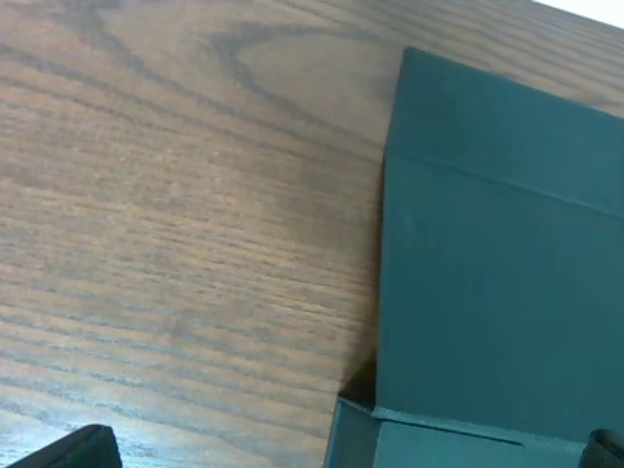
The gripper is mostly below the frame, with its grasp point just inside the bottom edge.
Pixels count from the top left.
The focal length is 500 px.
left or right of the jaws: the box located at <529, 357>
right
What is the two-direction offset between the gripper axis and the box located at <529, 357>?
10.1 cm right; 8.8 cm down
